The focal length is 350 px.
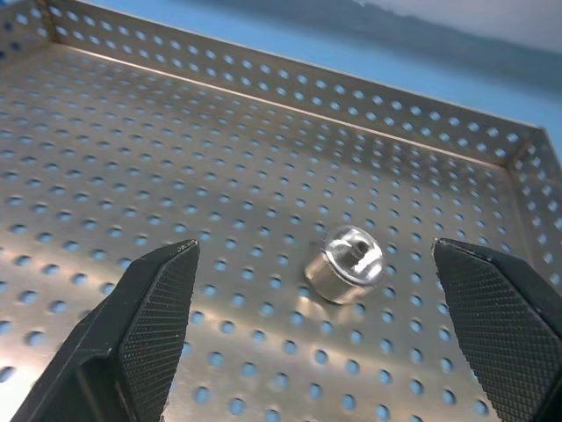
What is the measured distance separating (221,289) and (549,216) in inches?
8.35

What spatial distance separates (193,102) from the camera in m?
0.27

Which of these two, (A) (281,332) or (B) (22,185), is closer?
(A) (281,332)

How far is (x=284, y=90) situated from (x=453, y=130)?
5.47 inches

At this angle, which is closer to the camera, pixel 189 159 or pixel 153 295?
pixel 153 295

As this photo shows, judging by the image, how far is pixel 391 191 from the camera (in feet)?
0.80

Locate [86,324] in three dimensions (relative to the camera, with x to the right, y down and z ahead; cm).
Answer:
(-3.4, 2.0, 6.1)

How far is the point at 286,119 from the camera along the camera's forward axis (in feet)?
0.92

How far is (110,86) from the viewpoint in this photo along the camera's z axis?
0.27m

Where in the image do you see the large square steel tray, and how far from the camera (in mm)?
[158,158], 228 mm

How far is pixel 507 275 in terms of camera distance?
7.2 centimetres

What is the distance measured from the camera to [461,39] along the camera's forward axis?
0.48 m

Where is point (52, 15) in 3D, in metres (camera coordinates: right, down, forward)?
(-0.182, -0.158, 0.277)

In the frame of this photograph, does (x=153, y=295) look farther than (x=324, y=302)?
No

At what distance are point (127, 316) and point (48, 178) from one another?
0.593ft

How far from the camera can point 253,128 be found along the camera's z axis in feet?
0.87

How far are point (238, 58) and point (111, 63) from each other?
0.11 metres

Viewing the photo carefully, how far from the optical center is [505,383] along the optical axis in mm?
70
